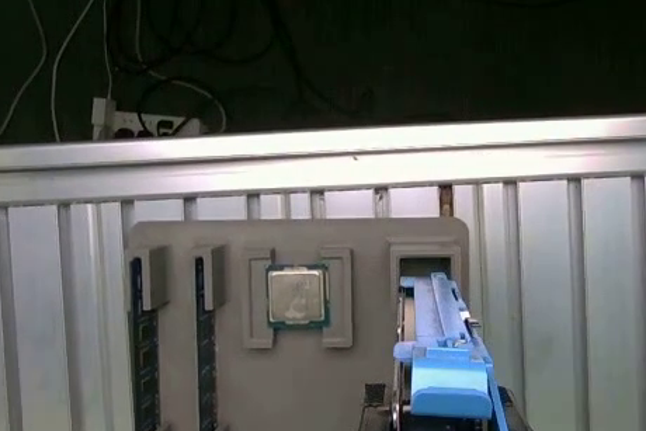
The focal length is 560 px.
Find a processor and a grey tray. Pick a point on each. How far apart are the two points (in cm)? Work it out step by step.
Processor: at (295, 298), depth ~ 32.6 cm
Grey tray: at (308, 414), depth ~ 34.1 cm
Difference in the image plane ~ 7.5 cm
Depth difference = 34.1 - 32.6 = 1.5 cm
Distance = sqrt(difference in the image plane**2 + depth difference**2) = sqrt(7.5**2 + 1.5**2) = 7.6 cm
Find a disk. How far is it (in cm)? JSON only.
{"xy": [445, 378], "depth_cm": 13.3}
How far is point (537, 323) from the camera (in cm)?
34.7
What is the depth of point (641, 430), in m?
0.35
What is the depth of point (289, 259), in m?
0.33
